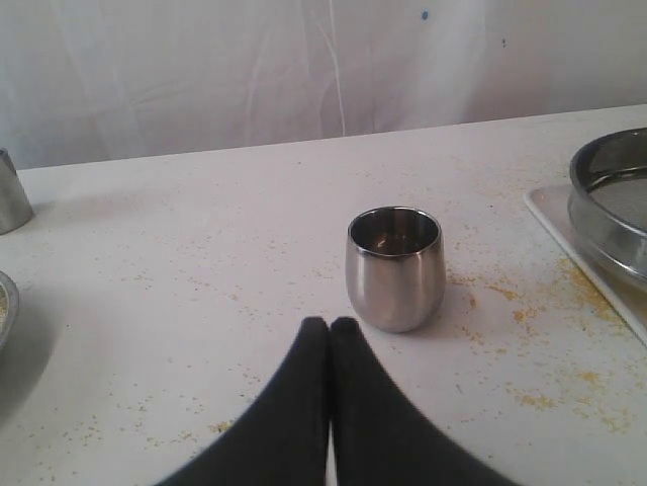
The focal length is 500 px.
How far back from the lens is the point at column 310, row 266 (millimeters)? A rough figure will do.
roughly 449 millimeters
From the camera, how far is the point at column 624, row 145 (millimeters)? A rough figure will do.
roughly 480 millimeters
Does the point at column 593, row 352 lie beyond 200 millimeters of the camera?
yes
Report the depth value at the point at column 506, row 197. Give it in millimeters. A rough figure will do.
roughly 533 millimeters
